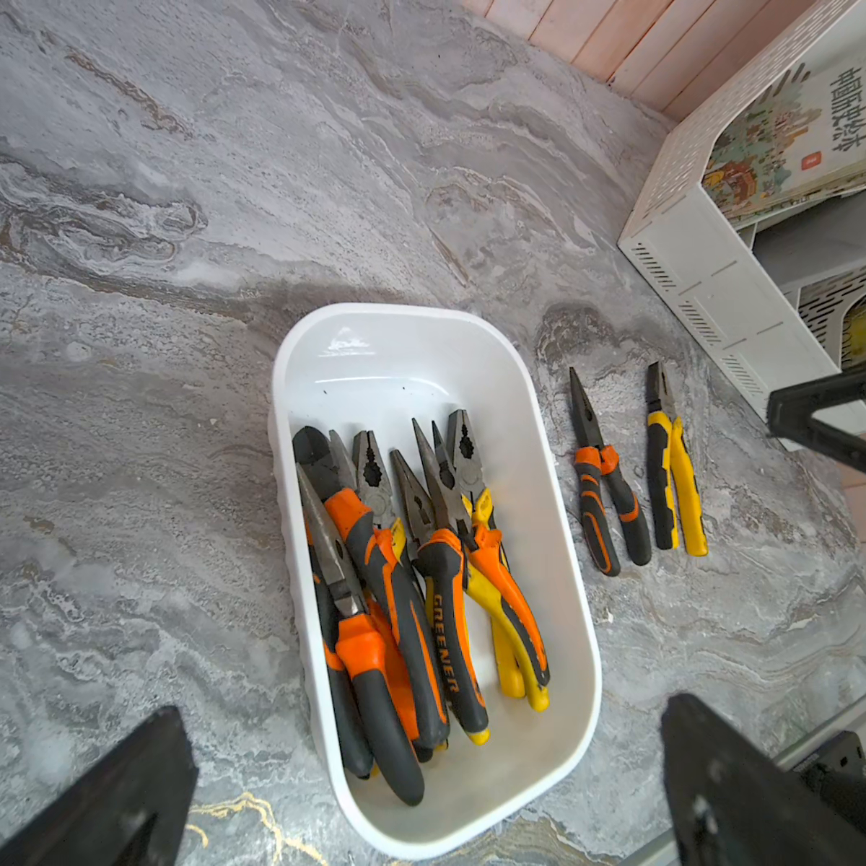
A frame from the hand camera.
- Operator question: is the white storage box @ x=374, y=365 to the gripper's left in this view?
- Yes
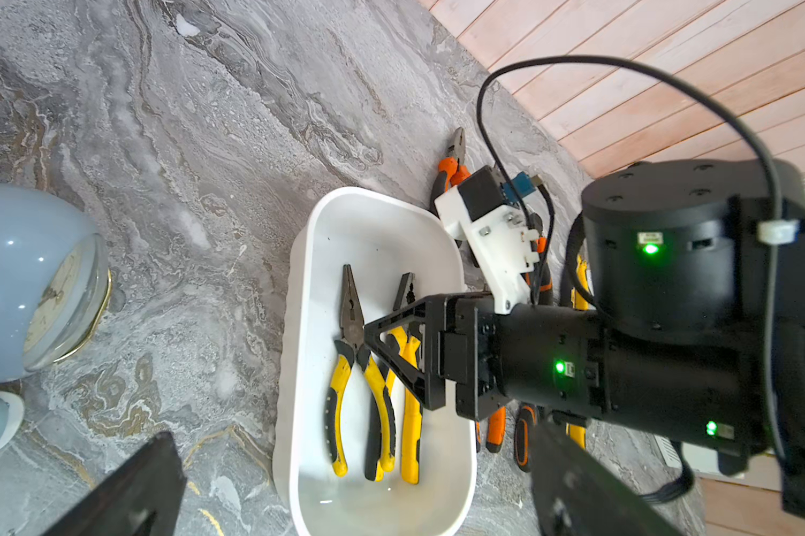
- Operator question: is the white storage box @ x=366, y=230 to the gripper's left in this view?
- No
